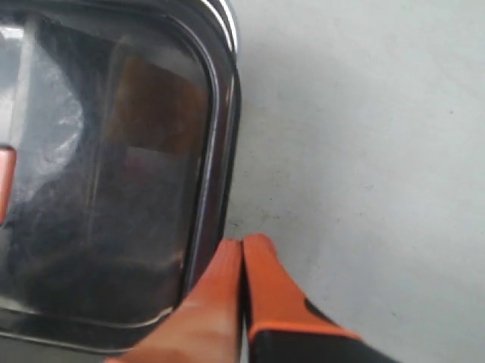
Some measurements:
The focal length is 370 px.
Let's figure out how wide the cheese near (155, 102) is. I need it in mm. Something like 46 millimetres.
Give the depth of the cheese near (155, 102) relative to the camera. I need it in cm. It's about 19.0 centimetres away.
